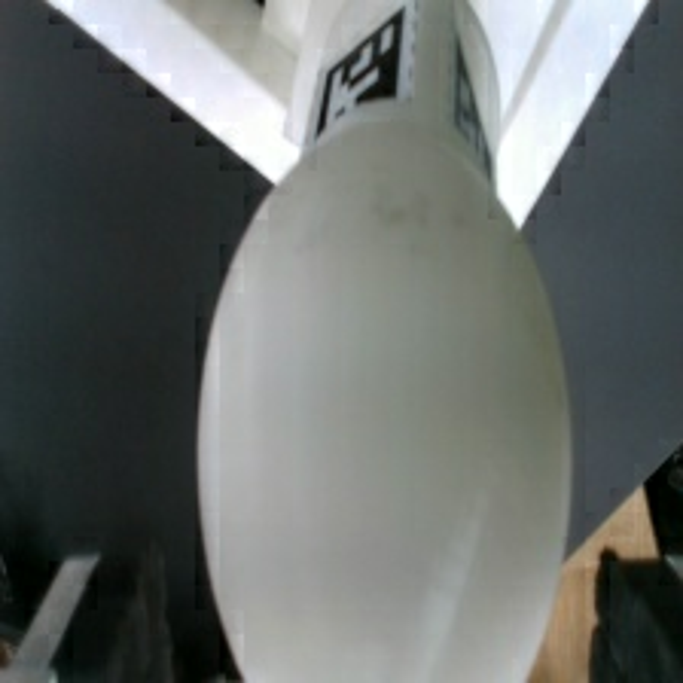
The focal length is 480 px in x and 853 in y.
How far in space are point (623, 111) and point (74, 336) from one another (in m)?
0.291

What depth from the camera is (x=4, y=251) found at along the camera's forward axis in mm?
263

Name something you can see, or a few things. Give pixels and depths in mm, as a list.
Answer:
- bulb (382, 397): 64 mm

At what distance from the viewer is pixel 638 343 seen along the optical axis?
24.6cm

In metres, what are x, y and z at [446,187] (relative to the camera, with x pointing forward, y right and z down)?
(0.069, 0.014, -0.012)

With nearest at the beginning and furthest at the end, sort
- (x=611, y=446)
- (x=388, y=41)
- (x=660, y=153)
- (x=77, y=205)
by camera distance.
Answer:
(x=388, y=41) < (x=660, y=153) < (x=77, y=205) < (x=611, y=446)

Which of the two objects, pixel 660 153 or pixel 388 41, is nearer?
pixel 388 41

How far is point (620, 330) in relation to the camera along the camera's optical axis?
24.3 centimetres

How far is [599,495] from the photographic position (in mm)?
298

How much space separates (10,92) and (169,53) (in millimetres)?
104

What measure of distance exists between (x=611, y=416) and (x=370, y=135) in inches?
9.67

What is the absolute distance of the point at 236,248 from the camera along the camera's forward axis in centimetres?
24.5

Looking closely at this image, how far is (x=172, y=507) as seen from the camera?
1.146 feet

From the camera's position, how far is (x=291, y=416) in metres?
0.067

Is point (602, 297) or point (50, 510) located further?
point (50, 510)

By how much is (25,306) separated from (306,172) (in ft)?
0.888

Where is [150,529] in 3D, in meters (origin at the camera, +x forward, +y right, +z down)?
(0.363, -0.147, 0.082)

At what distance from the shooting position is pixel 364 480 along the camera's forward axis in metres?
0.064
